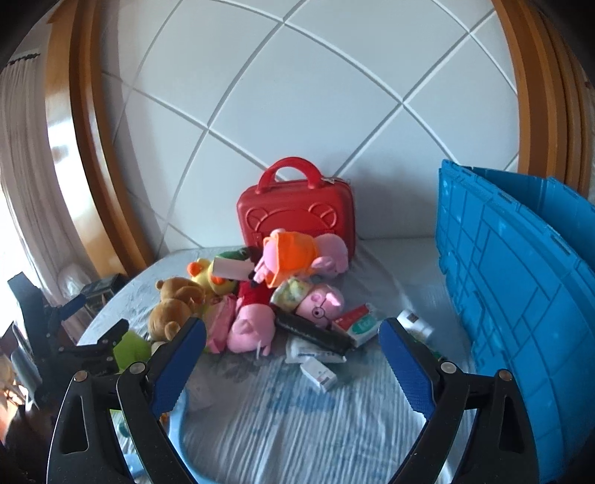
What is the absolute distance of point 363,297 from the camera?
517 mm

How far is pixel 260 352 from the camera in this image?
0.44 m

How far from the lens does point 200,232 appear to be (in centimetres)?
85.1

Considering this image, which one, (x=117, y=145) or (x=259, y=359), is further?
(x=117, y=145)

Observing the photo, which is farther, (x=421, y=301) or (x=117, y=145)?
(x=117, y=145)

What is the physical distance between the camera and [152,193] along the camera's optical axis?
0.78 meters

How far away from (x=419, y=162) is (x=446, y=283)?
1.193 feet

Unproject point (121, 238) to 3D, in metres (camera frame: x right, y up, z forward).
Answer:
(-0.742, 0.069, 0.786)

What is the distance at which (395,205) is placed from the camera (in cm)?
67.1

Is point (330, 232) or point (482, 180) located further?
point (330, 232)

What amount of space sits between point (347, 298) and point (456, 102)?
67.2 centimetres

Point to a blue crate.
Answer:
(521, 298)

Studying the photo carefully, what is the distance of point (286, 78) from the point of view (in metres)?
0.51

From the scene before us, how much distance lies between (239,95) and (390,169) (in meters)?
0.51

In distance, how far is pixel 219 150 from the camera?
2.169ft

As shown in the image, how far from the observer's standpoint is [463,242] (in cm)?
31.8

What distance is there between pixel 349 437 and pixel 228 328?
1.048 ft

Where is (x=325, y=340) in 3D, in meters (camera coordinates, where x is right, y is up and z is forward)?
(0.058, -0.156, 0.391)
